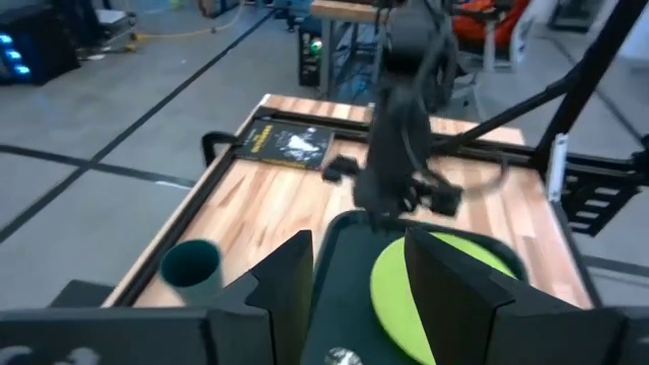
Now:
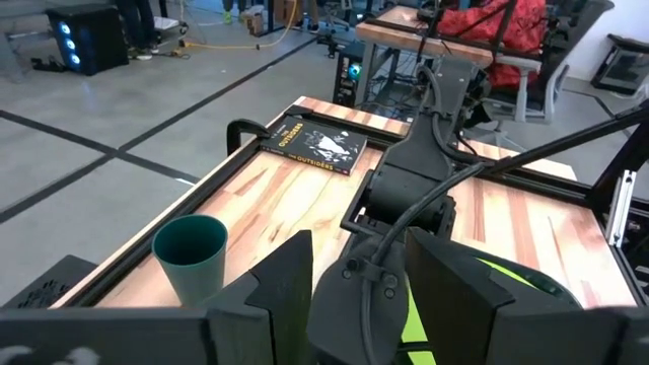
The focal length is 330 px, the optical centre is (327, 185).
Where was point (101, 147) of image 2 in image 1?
[73, 160]
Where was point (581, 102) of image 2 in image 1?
[538, 48]
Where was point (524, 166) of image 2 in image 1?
[478, 138]
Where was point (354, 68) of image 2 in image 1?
[315, 43]
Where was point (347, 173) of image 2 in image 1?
[318, 169]
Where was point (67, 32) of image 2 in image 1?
[7, 42]
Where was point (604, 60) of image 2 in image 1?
[558, 1]
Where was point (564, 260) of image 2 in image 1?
[512, 221]
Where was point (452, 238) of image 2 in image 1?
[416, 217]
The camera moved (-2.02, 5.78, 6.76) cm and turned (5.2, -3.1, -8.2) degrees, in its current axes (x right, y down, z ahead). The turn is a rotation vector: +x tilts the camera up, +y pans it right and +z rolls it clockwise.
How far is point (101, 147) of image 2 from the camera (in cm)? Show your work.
Match in image 1: (73, 160)
Lens distortion: small
Corrected for the turn = (73, 160) rotated by (-5.2, 3.1, 8.2) degrees = (106, 157)
Disparity in y = 157 − 147 = 10 px
Pixels from centre = 157 − 185 = -28 px
Depth = (focal length × move down − pixels from centre × move ahead) ÷ disparity = (330 × 5.78 − (-28) × 6.76) ÷ 10 = (1907.4 − (-189.28)) ÷ 10 = 2096.68 ÷ 10 = 209.7 cm
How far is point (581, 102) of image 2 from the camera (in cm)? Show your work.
Match in image 1: (538, 48)
Lens distortion: small
Corrected for the turn = (538, 48) rotated by (-5.2, 3.1, 8.2) degrees = (573, 110)
Disparity in x = 573 − 581 = -8 px, too small to triangulate
Depth ≈ 381.9 cm
